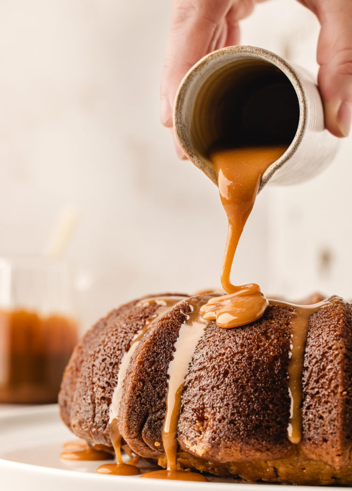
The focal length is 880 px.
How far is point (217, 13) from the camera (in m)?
0.513
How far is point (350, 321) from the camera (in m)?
0.401
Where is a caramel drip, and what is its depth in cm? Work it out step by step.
Location: (176, 391)
Edge pixels: (167, 478), (191, 301)
Span in the image = sqrt((191 - 167)**2 + (478 - 301)**2) = 179 px
Actual span ~ 8.4 cm
Distance from the camera = focal length * actual span / span in the image = 880 * 8.4 / 179 = 41.3 cm
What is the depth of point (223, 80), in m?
0.459
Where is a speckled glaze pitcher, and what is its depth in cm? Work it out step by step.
Location: (253, 112)
Edge pixels: (180, 84), (337, 144)
Span in the image = sqrt((337 - 180)**2 + (144 - 84)**2) = 168 px
Actual span ~ 8.7 cm
Distance from the camera = focal length * actual span / span in the image = 880 * 8.7 / 168 = 45.6 cm
